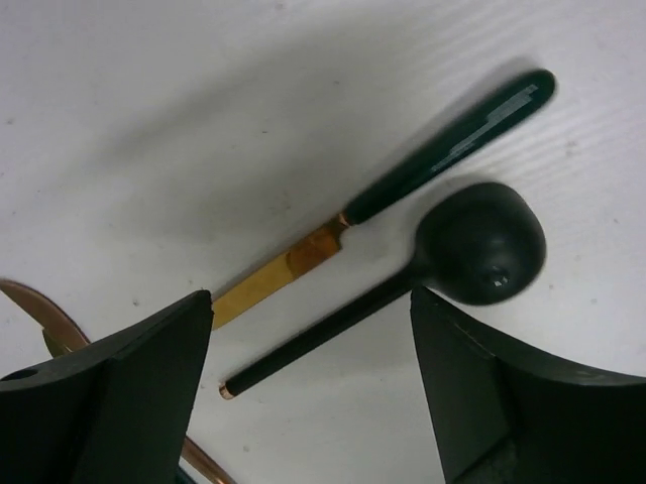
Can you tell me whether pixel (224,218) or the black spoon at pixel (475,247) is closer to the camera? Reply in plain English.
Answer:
The nearer one is the black spoon at pixel (475,247).
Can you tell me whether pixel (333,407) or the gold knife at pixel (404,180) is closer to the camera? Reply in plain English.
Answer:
The nearer one is the gold knife at pixel (404,180).
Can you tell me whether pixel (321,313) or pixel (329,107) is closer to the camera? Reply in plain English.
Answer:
The nearer one is pixel (329,107).
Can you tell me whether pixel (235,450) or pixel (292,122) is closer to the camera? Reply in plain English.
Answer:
The nearer one is pixel (292,122).
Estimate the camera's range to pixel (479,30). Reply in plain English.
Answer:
About 0.124 metres from the camera.
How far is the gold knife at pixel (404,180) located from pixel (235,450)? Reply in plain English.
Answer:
0.205 metres or so.
